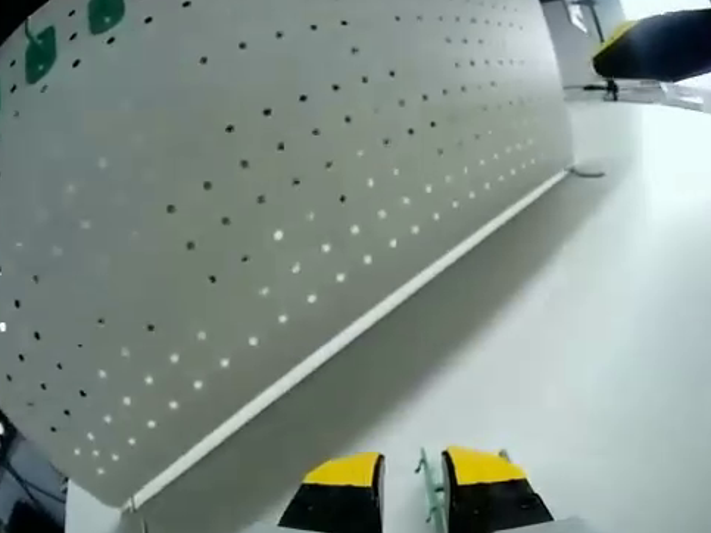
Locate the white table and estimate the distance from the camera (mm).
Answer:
[638, 327], 134 mm

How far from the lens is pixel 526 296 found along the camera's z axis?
0.671 ft

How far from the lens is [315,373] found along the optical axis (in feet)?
0.74

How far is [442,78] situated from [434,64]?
0.02 metres

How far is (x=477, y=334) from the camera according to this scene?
0.19 meters

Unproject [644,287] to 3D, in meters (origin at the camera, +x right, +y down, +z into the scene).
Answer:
(0.207, 0.008, 0.155)

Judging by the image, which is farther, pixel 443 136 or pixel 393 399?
pixel 443 136

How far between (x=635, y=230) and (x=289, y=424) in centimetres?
34.7

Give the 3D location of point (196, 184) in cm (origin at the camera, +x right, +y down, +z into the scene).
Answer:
(-9.5, -5.0, 16.5)

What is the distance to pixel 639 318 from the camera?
138 mm

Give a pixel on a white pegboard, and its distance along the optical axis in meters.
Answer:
(255, 181), 0.183 meters

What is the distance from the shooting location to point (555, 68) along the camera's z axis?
1.041 feet

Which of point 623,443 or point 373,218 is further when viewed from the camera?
point 373,218

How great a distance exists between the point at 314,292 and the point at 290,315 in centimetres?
2.4

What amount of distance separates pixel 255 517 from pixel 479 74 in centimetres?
40.2

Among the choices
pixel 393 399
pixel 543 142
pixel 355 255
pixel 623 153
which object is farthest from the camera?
pixel 623 153

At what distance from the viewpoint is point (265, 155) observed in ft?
0.60

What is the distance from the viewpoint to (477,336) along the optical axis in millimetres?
193

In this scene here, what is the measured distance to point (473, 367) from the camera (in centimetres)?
17.3
